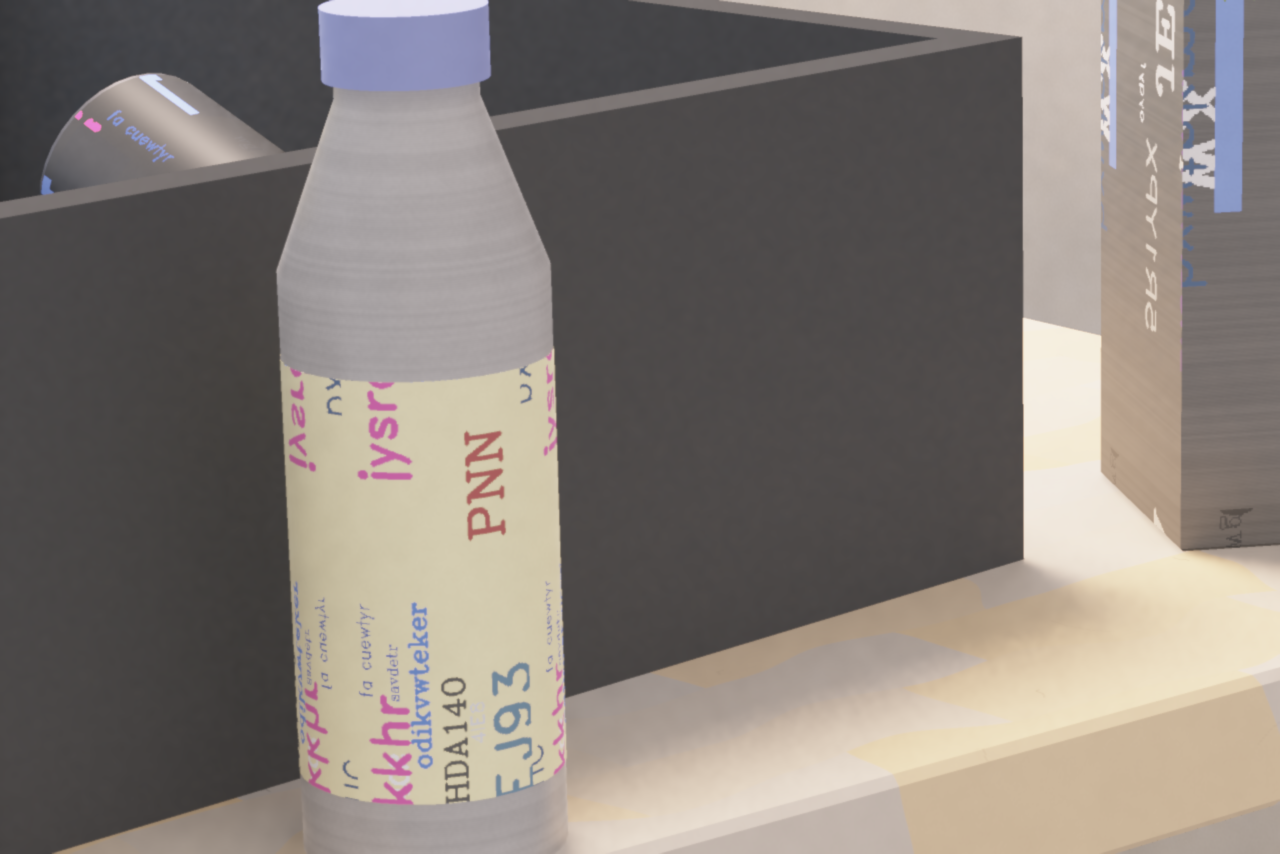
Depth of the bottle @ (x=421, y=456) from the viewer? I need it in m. 0.723 meters
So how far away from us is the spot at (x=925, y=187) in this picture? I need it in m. 0.898 meters
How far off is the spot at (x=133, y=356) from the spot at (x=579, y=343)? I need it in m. 0.111 meters
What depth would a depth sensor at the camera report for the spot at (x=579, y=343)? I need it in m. 0.834 meters
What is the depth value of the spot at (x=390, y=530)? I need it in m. 0.727 meters
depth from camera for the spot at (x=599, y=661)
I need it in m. 0.852 meters
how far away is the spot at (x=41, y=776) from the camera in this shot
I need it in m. 0.758 meters
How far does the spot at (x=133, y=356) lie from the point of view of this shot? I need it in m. 0.758 meters
